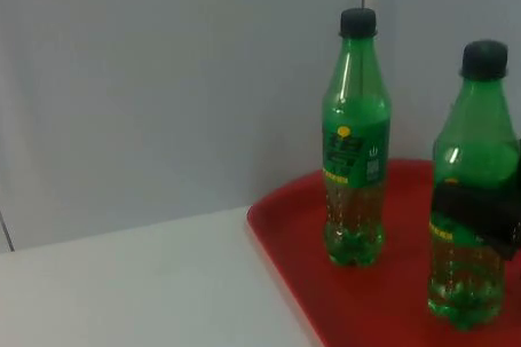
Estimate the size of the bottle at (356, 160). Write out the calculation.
Actual size ≈ 23.5 cm
Edge pixels: (356, 9), (356, 265)
Size in pixels = 265 - 9 = 256 px
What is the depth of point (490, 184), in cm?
51.7
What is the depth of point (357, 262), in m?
0.680
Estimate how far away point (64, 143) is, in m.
0.667
